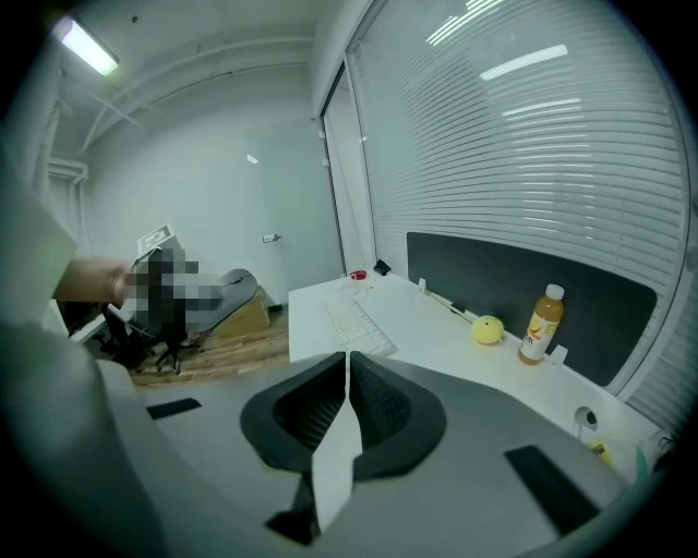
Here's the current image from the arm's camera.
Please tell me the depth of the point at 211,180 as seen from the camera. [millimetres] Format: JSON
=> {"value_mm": 1327}
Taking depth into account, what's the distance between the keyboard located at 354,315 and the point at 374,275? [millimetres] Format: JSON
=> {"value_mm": 392}
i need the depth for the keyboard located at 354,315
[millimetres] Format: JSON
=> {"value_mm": 537}
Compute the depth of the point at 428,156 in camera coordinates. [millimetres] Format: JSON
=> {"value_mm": 467}
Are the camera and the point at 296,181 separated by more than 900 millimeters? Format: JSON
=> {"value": true}
